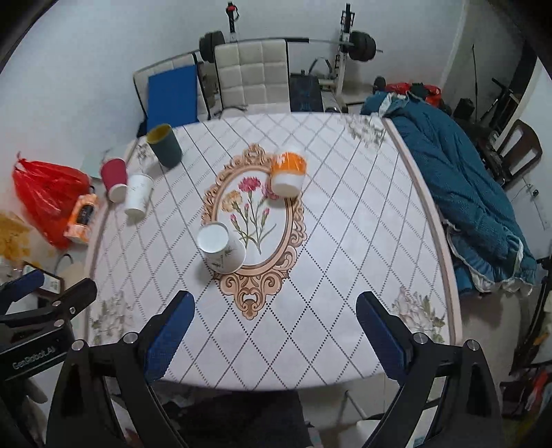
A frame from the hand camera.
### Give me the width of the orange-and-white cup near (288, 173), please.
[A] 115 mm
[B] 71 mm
B

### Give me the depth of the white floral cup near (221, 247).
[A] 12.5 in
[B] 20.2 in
A

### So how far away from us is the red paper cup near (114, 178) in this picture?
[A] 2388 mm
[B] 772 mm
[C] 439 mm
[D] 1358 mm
C

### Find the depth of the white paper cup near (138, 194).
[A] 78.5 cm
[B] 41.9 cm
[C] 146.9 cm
B

